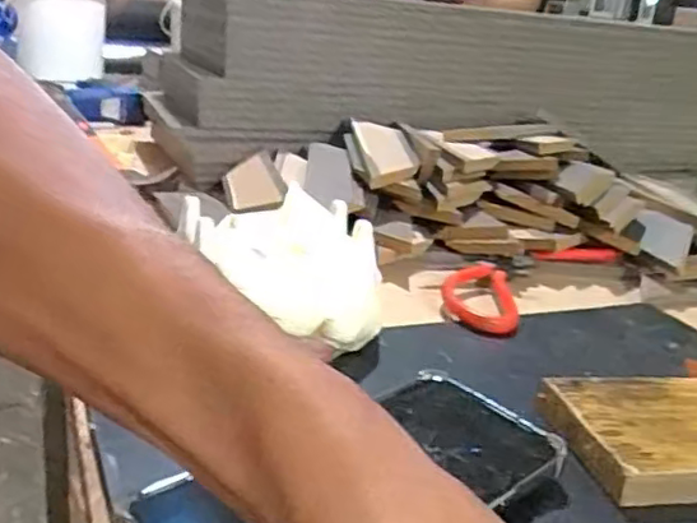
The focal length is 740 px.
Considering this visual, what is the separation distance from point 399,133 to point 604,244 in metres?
0.212

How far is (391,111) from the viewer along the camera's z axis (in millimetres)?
739

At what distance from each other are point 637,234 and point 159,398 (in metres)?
0.486

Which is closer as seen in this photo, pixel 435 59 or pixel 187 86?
pixel 187 86

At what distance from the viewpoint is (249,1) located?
2.179ft

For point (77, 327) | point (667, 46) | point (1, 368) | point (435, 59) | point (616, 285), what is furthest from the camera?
point (1, 368)

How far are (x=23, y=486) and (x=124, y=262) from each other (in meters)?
1.596

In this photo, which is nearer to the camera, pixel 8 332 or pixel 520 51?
pixel 8 332

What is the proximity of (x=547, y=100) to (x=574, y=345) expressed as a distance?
438 millimetres

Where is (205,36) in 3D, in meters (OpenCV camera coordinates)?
(-0.137, -0.216, 0.703)

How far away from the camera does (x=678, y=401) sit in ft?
1.175

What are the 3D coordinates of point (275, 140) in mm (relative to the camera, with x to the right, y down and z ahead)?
(-69, -114, 694)

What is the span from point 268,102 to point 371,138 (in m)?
0.104

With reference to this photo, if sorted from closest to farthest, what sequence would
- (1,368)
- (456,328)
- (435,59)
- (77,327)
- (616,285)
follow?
(77,327)
(456,328)
(616,285)
(435,59)
(1,368)

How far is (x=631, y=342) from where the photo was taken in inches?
18.02

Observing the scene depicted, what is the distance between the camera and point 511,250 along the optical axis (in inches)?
21.06

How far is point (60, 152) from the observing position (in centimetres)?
20.7

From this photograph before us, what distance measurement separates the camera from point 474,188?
0.587 m

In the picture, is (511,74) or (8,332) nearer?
(8,332)

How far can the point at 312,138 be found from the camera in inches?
27.36

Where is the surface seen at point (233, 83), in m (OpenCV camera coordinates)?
(-0.107, -0.166, 0.685)

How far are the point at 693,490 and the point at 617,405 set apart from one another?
0.052 metres

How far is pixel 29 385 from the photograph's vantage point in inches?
69.31
